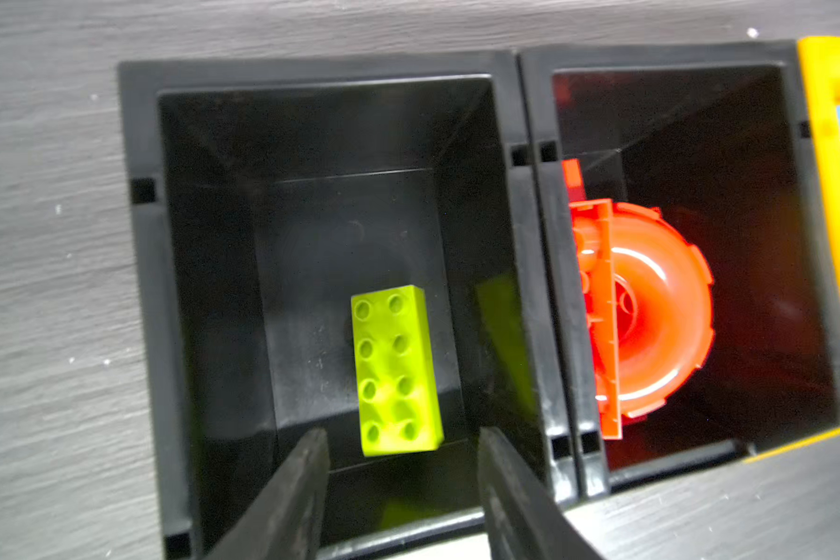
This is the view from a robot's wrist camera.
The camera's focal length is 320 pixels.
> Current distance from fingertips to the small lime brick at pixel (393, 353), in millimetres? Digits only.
41
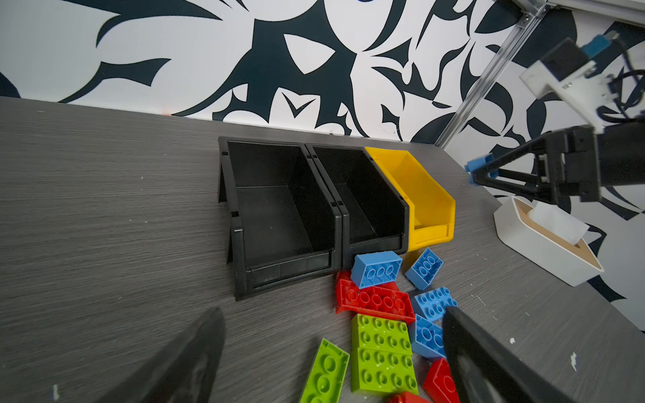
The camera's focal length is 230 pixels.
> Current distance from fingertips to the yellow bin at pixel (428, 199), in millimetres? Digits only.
384
